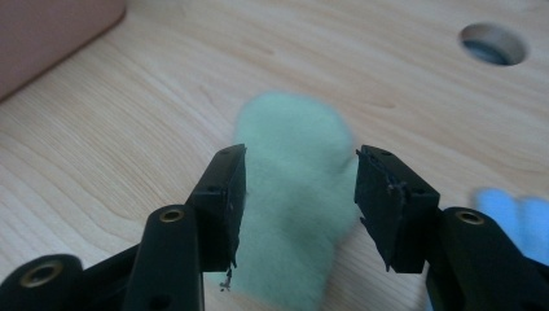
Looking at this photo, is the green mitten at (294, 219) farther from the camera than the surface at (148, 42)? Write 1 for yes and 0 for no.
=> 0
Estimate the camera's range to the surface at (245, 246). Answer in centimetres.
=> 14.2cm.
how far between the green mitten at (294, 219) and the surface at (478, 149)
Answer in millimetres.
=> 128mm.
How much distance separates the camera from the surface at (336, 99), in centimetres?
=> 19.8cm.
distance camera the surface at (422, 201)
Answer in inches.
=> 2.7in.
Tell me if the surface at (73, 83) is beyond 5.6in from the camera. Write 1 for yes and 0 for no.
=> 1
